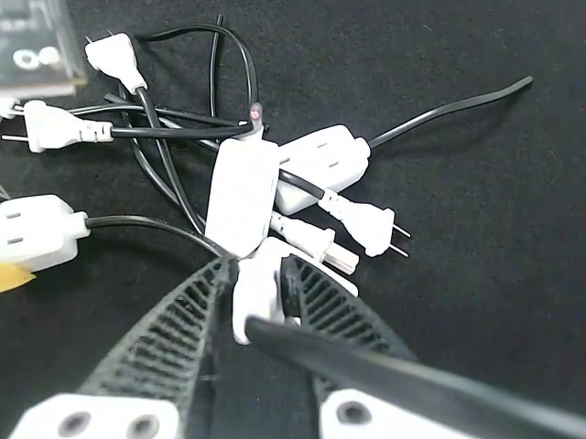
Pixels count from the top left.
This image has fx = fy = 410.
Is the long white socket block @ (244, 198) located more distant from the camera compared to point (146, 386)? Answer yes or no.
Yes.
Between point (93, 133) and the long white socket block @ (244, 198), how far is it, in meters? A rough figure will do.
0.09 meters.
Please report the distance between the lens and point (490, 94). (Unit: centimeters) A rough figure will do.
24 centimeters.
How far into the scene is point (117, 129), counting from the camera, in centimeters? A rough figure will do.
20 centimeters.
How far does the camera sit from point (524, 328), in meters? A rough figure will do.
0.20 meters.
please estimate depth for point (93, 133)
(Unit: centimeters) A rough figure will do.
20 centimeters.
